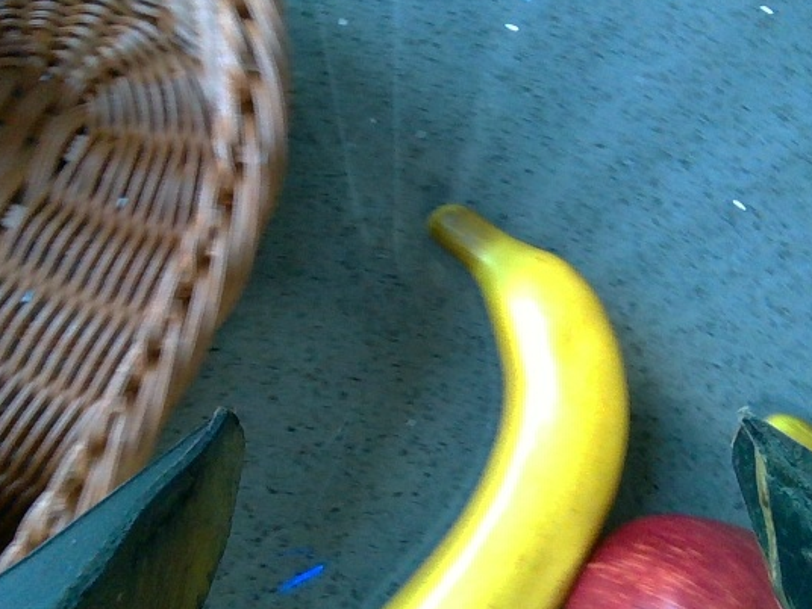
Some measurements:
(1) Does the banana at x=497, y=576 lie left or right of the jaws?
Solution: Right, I think.
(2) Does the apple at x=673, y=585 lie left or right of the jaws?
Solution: Right, I think.
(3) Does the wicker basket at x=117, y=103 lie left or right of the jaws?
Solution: Left, I think.
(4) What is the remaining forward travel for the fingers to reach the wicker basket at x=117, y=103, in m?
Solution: 0.153 metres ahead.
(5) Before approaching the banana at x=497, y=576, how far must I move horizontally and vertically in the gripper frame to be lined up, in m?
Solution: It's 0.011 metres to the right and 0.086 metres down.
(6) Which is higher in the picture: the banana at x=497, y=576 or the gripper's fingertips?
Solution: The gripper's fingertips are higher in the picture.
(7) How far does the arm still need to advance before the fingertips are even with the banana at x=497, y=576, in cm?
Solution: Approximately 3.5 centimetres.
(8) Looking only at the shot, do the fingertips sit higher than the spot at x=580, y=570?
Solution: Yes.
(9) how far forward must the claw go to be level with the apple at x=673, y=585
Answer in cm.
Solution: 2.0 centimetres along the approach axis.
